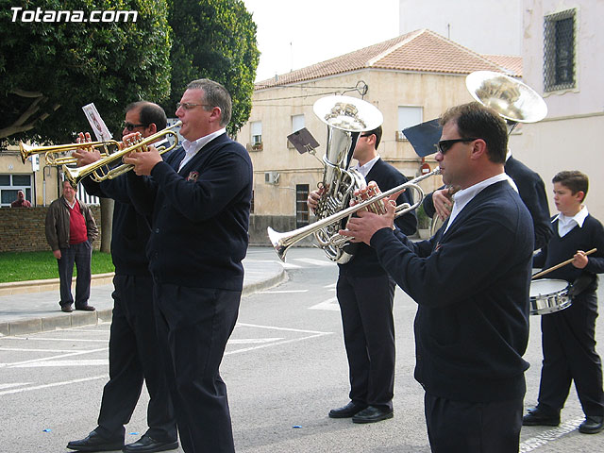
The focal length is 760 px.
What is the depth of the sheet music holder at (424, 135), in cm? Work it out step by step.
Opposite edges: (402, 132), (440, 119)
Real size: about 23.7 cm
Size in the image = sqrt((440 - 402)^2 + (132 - 119)^2) = 40 px
Depth = focal length * real size / size in the image = 760 * 23.7 / 40 = 450.3 cm
